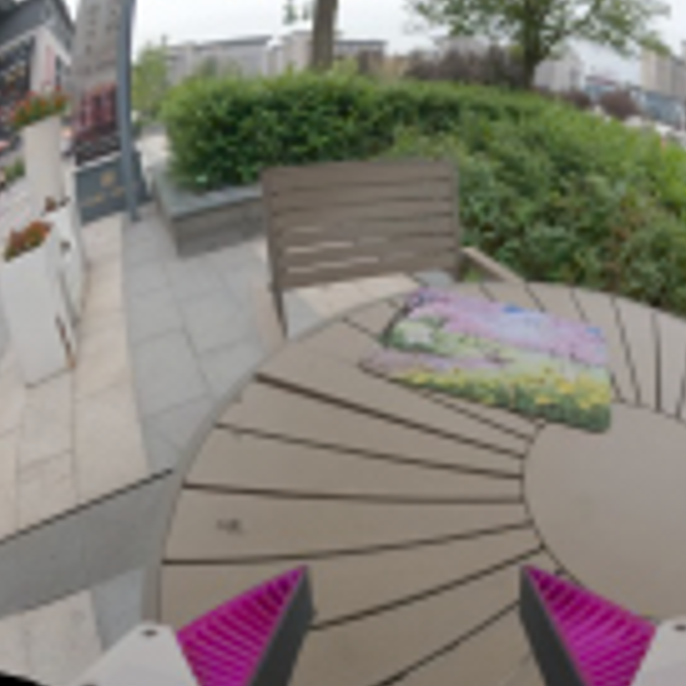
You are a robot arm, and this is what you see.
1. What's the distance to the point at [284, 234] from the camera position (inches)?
Close to 40.1 inches.
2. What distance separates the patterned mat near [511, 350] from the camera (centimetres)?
Approximately 49.6 centimetres.
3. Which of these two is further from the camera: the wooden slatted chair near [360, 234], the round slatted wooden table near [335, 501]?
I think the wooden slatted chair.
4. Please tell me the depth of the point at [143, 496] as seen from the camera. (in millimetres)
Close to 1302 millimetres.
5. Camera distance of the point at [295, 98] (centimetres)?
Depth: 302.0 centimetres.
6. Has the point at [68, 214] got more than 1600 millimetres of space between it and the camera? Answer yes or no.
Yes
